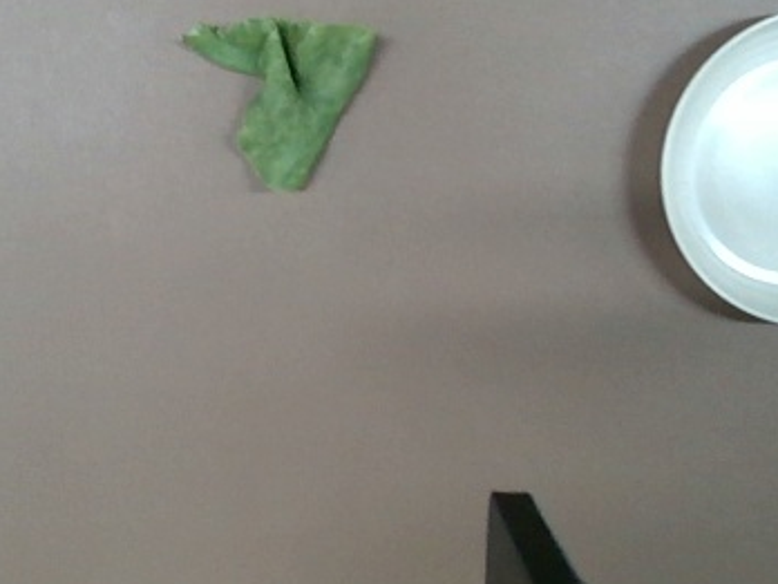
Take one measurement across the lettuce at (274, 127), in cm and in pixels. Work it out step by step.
Actual size ≈ 10.5 cm
Edge pixels: (270, 188), (282, 21)
Size in the image = √((282 − 270)² + (188 − 21)²) = 167 px
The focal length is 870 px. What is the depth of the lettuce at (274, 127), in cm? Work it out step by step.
Distance from the camera = focal length × actual size ÷ size in the image = 870 × 10.5 ÷ 167 = 54.7 cm
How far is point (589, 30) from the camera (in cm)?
54.6
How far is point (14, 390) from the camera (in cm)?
57.3
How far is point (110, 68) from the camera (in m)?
0.554
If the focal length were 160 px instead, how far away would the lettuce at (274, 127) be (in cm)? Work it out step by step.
Distance from the camera = focal length × actual size ÷ size in the image = 160 × 10.5 ÷ 167 = 10.1 cm
